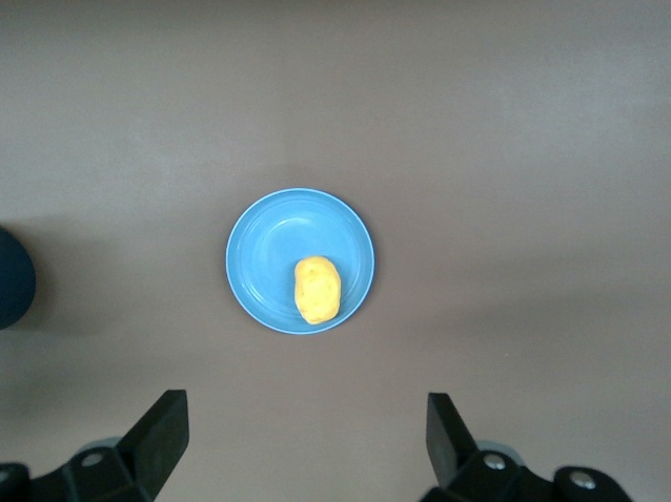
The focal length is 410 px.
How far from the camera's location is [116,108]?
0.550m

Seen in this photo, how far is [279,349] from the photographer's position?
0.586m

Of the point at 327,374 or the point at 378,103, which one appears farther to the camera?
the point at 327,374

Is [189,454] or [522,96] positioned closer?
[522,96]

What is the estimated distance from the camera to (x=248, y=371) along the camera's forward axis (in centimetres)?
59.1

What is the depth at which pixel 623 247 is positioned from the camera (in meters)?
0.558

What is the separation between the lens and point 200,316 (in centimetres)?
58.3

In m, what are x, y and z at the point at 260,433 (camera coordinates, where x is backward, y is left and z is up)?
(-0.603, 0.112, -0.272)

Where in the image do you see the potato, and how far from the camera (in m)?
(316,289), 0.523 m

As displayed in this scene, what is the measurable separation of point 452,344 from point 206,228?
38.5cm

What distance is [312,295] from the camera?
52.3 centimetres

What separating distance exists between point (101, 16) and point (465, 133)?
19.98 inches

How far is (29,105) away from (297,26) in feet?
1.241

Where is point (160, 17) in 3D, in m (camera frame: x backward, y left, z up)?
(-0.535, 0.231, 0.309)

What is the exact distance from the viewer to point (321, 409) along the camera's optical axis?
1.955 feet

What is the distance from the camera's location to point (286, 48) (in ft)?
1.759

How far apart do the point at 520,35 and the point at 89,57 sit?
57.1 cm

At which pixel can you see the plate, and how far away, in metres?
(262, 262), 0.564 metres
